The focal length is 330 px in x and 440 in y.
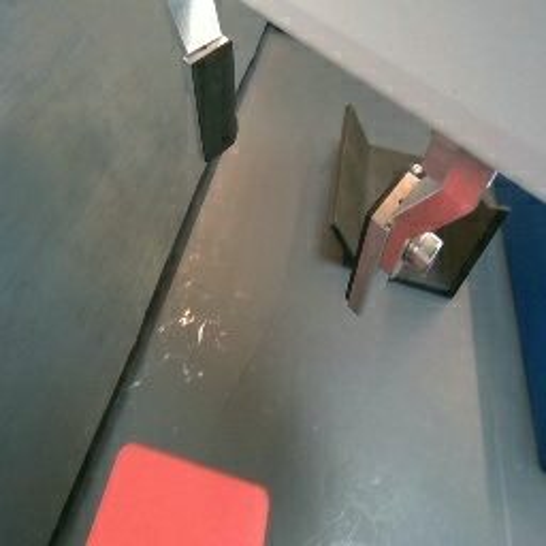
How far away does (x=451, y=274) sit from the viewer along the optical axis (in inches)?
10.25

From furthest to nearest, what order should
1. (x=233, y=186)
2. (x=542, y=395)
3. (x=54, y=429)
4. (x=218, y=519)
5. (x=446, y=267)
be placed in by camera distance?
(x=233, y=186) > (x=446, y=267) > (x=542, y=395) > (x=54, y=429) > (x=218, y=519)

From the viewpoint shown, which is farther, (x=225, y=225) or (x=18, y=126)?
(x=225, y=225)

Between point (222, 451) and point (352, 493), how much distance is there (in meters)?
0.082

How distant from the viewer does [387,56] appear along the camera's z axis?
0.071 meters

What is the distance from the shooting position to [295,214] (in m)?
0.300

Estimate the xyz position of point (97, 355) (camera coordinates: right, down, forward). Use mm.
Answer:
(-109, 40, 212)

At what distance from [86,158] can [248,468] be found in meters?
0.191

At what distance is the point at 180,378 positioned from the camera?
229 millimetres

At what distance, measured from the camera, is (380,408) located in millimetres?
224

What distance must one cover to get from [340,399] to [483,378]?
0.345 feet

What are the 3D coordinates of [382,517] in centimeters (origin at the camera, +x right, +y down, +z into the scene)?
(6.8, 10.8, 19.5)

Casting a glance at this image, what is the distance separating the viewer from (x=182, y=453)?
20.8 centimetres

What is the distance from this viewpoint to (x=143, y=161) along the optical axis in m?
0.263

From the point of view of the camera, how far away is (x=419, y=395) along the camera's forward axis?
228mm

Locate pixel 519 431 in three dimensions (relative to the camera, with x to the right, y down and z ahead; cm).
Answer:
(16.7, 7.9, 21.9)

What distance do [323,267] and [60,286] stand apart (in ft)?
0.616

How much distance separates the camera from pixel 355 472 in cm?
20.5

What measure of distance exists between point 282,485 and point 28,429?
145 mm

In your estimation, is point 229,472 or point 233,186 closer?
point 229,472

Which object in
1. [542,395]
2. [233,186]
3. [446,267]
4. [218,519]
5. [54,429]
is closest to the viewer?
[218,519]

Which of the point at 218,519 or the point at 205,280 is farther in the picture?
the point at 205,280

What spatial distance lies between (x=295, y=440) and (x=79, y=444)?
0.130m
